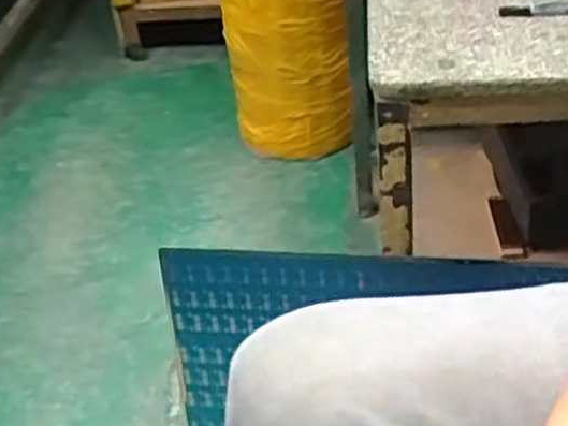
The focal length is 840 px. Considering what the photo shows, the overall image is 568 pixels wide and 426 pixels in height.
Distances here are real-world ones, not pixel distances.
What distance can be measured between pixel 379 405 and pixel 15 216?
41.31 inches

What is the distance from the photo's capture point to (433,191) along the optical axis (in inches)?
45.14

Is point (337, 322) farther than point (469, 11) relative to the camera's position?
No

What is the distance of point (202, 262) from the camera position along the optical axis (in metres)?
0.831

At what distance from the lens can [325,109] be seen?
1.397 m

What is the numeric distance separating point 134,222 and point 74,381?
0.319 meters

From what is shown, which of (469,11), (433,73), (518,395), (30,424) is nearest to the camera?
(518,395)

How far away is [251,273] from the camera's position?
0.818m

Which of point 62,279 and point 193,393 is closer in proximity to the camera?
point 193,393

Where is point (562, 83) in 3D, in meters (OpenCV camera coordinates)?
(0.225, -0.105, 0.671)

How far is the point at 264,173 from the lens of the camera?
143.6 centimetres

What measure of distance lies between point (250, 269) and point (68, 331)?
0.464m

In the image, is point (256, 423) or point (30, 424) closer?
point (256, 423)

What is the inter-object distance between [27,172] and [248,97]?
43.8cm

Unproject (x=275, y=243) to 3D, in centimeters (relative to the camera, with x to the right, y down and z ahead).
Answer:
(-1.3, 4.6, 130.6)

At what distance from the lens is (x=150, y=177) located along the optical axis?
4.823ft

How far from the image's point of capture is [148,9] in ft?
5.579

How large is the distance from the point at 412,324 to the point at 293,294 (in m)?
0.310

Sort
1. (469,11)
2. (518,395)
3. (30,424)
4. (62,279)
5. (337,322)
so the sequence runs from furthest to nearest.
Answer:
(62,279) > (30,424) > (469,11) > (337,322) > (518,395)

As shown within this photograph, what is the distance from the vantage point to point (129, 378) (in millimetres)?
1109

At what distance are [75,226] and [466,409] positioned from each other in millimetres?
967

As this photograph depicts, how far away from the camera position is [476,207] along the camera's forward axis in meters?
1.175

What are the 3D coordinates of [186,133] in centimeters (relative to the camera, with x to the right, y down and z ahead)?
(-18.1, -14.8, 155.0)
